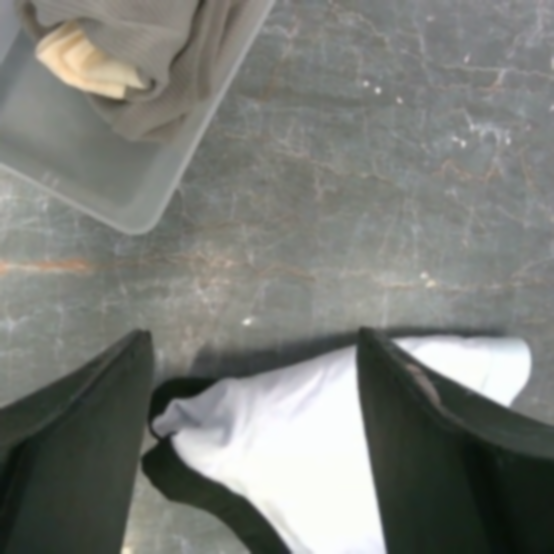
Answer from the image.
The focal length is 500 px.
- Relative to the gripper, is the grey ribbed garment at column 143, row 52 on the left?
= Yes
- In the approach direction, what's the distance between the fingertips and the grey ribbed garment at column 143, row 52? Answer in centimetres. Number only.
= 6.6
